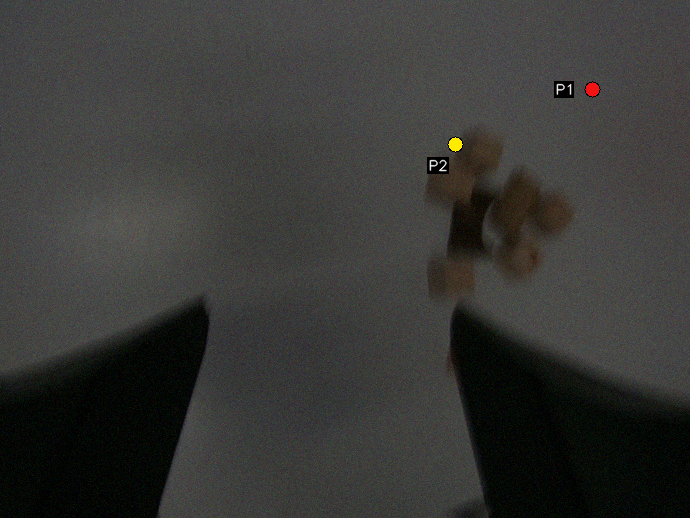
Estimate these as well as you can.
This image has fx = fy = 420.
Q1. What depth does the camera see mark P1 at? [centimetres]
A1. about 45.5 cm

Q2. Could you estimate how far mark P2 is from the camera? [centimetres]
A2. about 39.8 cm

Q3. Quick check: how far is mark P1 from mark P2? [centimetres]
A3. about 19.1 cm

